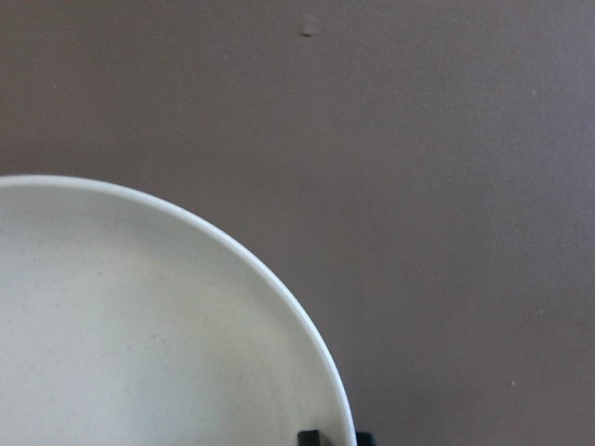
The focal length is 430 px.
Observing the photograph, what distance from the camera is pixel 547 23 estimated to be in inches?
5.62

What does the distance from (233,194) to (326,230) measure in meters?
0.035

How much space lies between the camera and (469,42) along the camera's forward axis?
0.144 metres

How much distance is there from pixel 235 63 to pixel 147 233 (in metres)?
0.065

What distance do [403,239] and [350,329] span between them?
38 mm

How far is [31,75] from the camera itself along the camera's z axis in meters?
0.150

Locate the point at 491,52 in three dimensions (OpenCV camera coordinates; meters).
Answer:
(0.065, -0.057, 0.144)

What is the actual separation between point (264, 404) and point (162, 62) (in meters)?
0.125

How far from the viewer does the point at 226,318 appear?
0.151 meters

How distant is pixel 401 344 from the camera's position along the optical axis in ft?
0.512

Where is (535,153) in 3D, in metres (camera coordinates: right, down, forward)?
(0.081, -0.023, 0.147)

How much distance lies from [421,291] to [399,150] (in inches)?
1.99

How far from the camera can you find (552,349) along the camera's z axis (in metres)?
0.154

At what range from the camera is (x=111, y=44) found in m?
0.148

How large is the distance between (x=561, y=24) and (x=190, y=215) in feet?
0.463

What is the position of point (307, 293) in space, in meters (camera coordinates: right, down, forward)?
(0.003, 0.026, 0.155)

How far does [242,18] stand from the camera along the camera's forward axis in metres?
0.146

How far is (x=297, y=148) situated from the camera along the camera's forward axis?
0.492 ft
